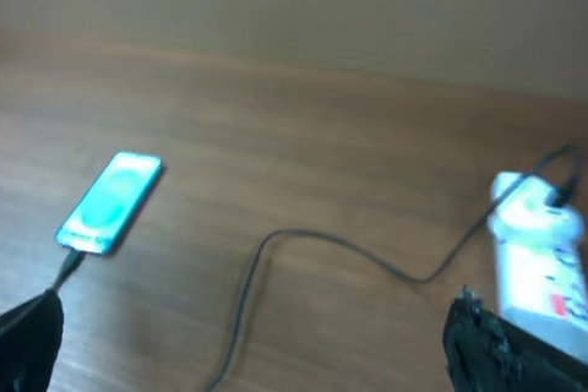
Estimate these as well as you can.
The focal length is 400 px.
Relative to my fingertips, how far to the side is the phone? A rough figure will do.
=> Left 0.18 m
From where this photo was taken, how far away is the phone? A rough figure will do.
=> Roughly 0.44 m
